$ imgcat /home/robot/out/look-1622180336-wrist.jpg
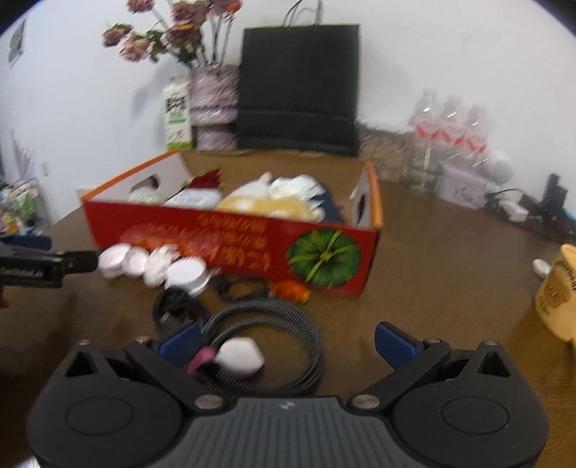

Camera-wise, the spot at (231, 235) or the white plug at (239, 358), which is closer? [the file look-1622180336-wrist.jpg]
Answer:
white plug at (239, 358)
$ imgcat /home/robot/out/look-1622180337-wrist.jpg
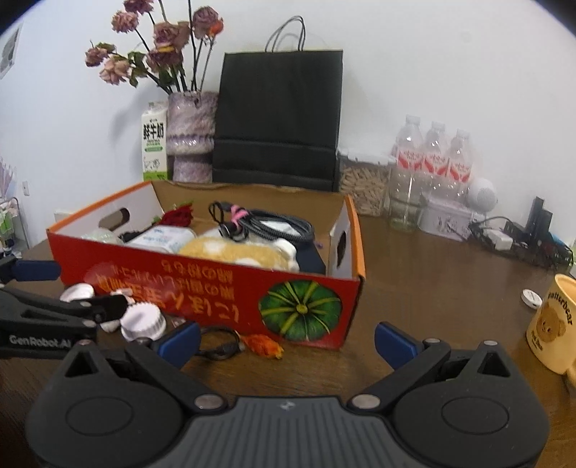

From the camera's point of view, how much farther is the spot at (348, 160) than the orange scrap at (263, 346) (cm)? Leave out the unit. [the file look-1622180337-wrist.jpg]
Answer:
28.6
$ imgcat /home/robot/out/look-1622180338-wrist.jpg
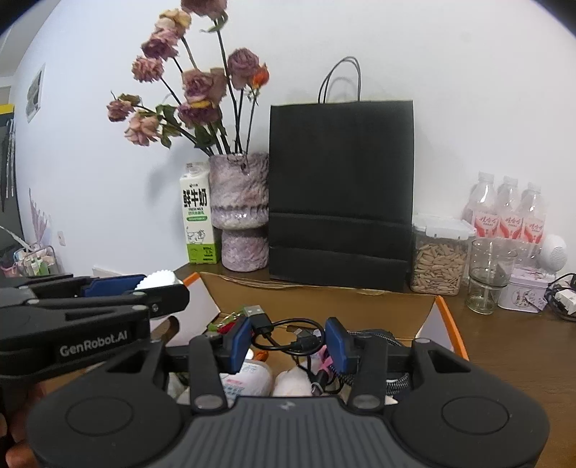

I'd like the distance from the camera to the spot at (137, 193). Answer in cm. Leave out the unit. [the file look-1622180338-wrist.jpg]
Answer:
75.7
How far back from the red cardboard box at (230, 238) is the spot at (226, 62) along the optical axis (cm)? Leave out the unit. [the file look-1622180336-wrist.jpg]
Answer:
32.0
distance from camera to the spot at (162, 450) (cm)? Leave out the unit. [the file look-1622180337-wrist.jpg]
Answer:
3.7
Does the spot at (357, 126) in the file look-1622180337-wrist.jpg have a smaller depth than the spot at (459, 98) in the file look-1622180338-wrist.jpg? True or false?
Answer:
false
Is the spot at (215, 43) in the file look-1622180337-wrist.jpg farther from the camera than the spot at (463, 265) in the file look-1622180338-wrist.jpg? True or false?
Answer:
true
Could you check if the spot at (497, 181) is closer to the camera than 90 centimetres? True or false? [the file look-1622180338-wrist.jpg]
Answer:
true
